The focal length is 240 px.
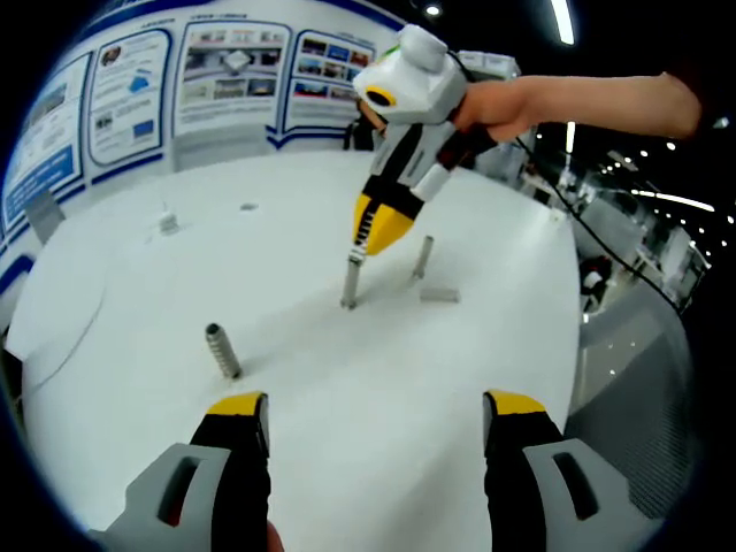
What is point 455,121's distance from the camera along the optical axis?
15.9cm

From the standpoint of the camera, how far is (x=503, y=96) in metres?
0.145

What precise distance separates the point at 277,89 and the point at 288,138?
522 mm

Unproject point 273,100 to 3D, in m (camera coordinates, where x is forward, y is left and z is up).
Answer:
(1.566, 0.863, 1.577)

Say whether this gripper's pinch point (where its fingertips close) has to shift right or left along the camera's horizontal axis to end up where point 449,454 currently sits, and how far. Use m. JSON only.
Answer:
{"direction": "right", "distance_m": 0.056}

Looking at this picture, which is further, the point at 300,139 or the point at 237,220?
the point at 300,139

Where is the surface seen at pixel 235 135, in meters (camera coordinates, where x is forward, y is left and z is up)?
(0.750, 0.560, 0.598)

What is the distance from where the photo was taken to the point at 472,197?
818 mm

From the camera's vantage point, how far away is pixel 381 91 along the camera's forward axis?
0.142m

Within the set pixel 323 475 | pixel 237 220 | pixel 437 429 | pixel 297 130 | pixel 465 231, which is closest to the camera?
pixel 323 475

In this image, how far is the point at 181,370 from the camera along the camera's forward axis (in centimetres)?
15.5

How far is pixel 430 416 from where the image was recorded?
174 millimetres

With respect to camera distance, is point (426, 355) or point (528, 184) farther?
point (528, 184)

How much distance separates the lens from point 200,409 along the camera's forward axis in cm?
13.6

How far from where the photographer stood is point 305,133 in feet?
6.604

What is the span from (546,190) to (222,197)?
6068mm

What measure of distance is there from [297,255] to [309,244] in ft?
0.118

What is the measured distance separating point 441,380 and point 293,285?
0.618 feet

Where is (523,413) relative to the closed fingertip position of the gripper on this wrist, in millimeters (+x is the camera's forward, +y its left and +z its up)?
(-39, -60, 4)

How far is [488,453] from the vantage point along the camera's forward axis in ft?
0.234

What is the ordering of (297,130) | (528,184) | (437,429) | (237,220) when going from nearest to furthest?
1. (437,429)
2. (237,220)
3. (297,130)
4. (528,184)

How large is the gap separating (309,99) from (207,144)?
162.7cm

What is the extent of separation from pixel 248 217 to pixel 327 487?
0.421 meters

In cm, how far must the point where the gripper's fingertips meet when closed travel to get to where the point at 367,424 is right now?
6.9

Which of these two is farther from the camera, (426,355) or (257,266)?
(257,266)

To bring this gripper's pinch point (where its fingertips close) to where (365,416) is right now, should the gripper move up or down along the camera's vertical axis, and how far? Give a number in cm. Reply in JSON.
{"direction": "down", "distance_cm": 4.6}

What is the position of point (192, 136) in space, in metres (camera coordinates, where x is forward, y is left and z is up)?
(0.618, 0.687, 0.556)
